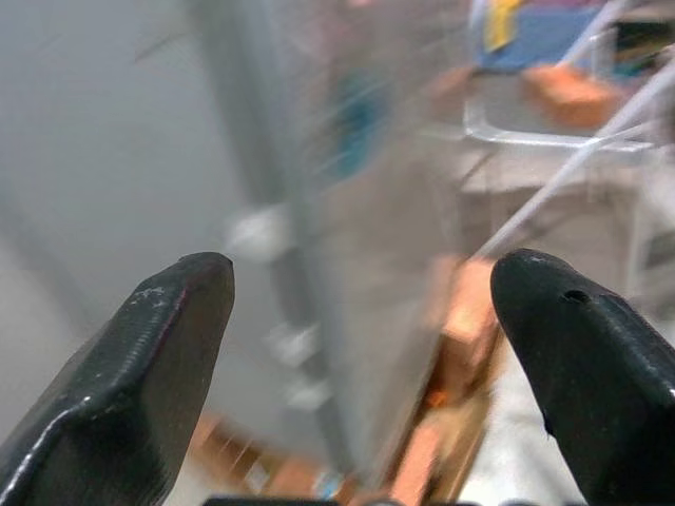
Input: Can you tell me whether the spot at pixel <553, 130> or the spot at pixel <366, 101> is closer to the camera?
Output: spot at pixel <366, 101>
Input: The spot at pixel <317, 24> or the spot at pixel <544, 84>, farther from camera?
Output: spot at pixel <544, 84>
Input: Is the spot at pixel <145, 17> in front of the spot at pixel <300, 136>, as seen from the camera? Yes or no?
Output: yes
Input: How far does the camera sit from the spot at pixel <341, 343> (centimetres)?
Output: 37
